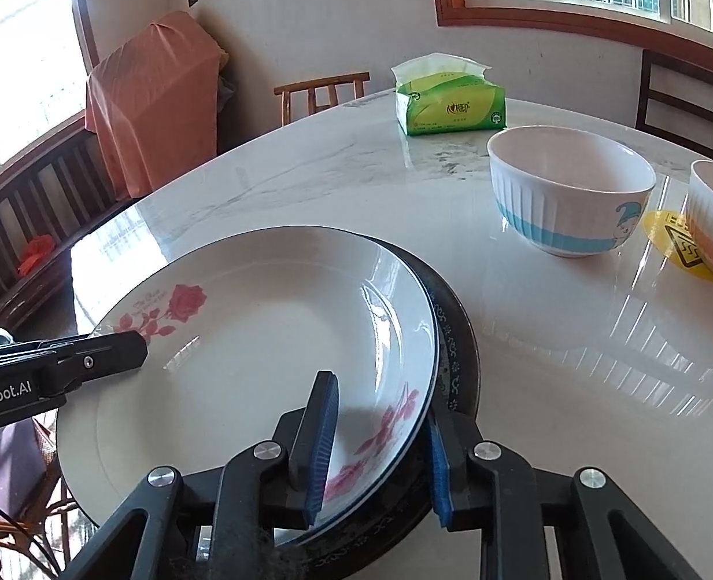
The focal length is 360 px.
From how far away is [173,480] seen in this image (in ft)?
0.208

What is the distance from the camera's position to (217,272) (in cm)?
19.6

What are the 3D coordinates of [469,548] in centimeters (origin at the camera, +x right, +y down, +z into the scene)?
(4.0, 9.4, 9.9)

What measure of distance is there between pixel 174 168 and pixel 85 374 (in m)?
2.106

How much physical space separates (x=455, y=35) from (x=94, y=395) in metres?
1.324

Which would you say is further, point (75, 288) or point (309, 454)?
point (75, 288)

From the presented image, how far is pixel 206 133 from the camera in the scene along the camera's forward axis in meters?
1.874

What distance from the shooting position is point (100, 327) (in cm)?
16.2

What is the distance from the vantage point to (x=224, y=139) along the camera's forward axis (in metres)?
2.240

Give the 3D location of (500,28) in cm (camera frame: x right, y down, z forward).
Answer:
(44.4, -84.1, 84.0)

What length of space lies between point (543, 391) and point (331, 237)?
130mm

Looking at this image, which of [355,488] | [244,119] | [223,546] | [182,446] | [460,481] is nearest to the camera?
[223,546]

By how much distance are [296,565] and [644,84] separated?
45.88 inches

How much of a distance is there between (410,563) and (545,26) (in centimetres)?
122.8

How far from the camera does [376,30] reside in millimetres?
1142

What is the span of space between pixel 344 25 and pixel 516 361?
1572 mm

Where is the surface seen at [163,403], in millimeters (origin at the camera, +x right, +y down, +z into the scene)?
(-98, 57, 155)

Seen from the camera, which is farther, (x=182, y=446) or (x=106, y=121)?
(x=106, y=121)

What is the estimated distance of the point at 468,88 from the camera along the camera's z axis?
37.4cm

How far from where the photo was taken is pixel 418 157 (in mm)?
359

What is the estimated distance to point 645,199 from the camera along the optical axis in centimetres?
14.7

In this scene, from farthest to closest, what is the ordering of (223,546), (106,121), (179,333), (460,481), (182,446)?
1. (106,121)
2. (179,333)
3. (182,446)
4. (460,481)
5. (223,546)

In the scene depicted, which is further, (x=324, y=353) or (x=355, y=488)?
(x=324, y=353)
